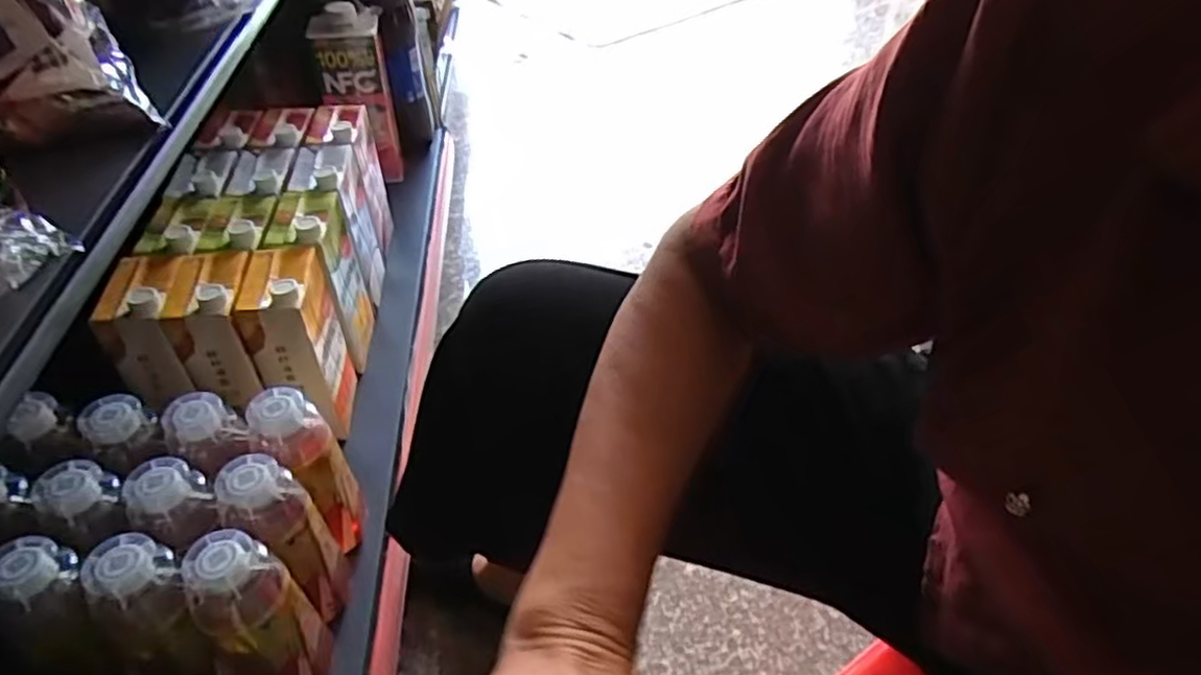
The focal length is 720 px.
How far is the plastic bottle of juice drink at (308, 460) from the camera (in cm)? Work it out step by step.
Edges: (247, 404), (360, 536)
Physical size ~ 15.6 cm
Size in pixels = sqrt((360 - 247)**2 + (536 - 404)**2) = 174 px
Distance from the camera = focal length * physical size / size in pixels = 720 * 15.6 / 174 = 64.6 cm
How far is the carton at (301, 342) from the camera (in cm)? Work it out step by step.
Edges: (281, 248), (341, 439)
Physical size ~ 20.6 cm
Size in pixels = sqrt((341 - 281)**2 + (439 - 248)**2) = 200 px
Distance from the camera = focal length * physical size / size in pixels = 720 * 20.6 / 200 = 74.2 cm
